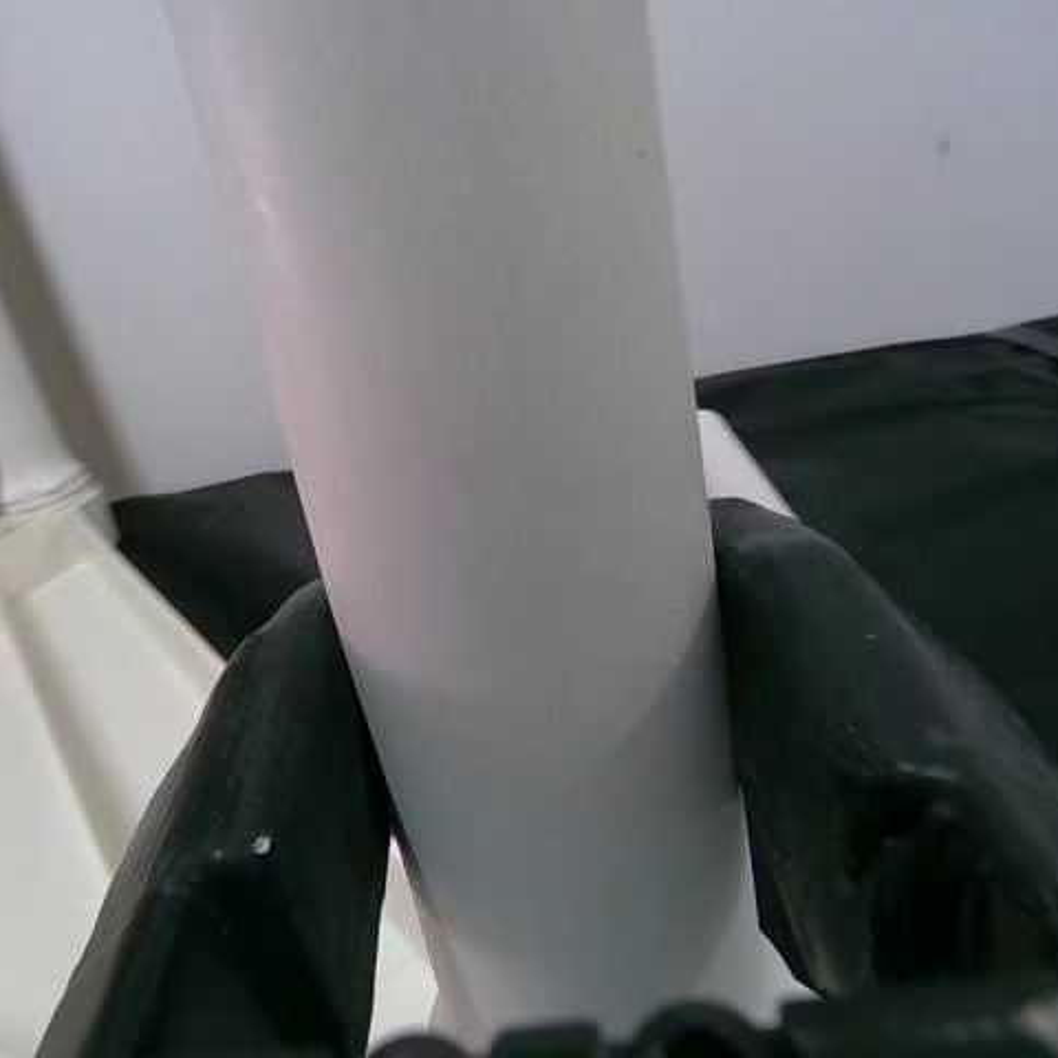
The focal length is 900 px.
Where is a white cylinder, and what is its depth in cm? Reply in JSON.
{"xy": [448, 164], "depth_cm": 6.1}
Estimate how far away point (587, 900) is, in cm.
7.7
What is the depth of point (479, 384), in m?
0.064
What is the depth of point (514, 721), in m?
0.071
